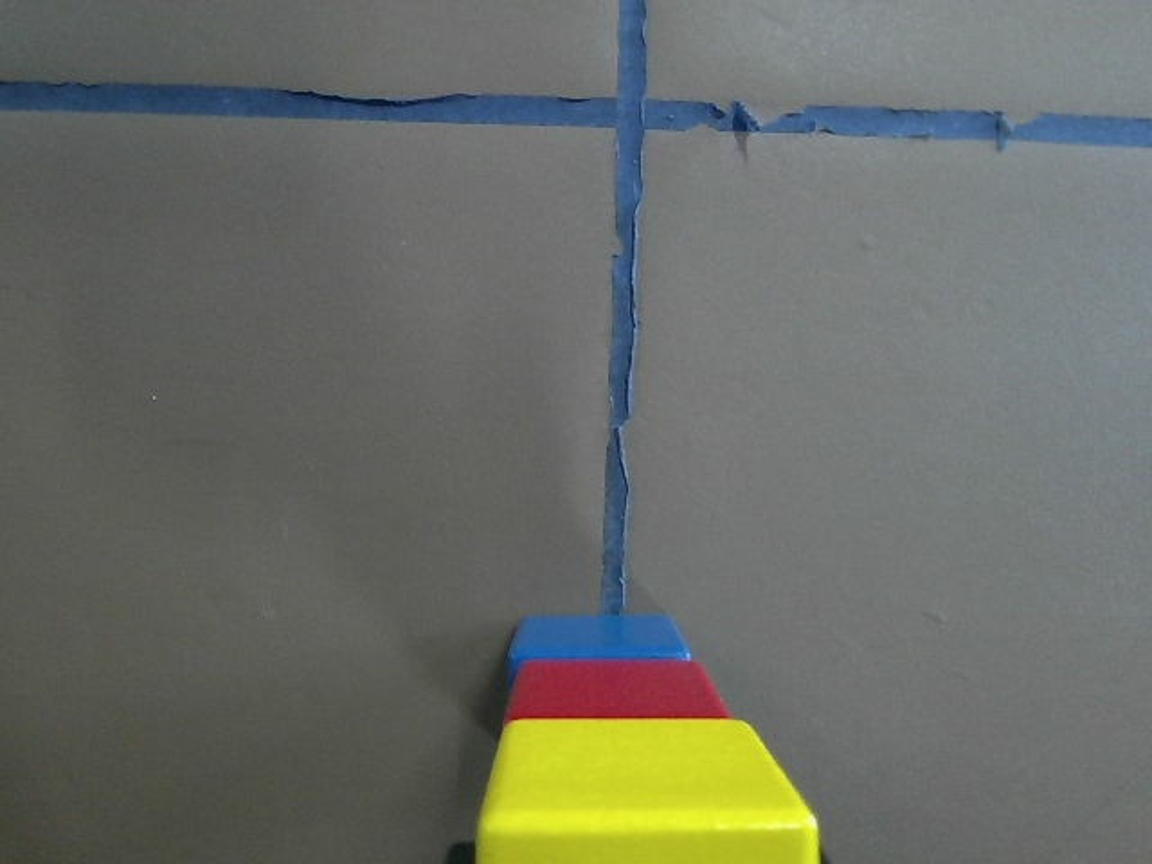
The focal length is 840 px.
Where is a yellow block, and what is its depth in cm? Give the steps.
Location: (582, 791)
Endpoints: (488, 792), (796, 792)
Apparent size = 796 − 488 = 308 px
Actual size ≈ 5.2 cm
Distance from the camera = focal length × actual size / apparent size = 840 × 5.2 / 308 = 14.2 cm
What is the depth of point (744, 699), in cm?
27.9
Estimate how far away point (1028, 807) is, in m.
0.280
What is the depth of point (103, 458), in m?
0.277
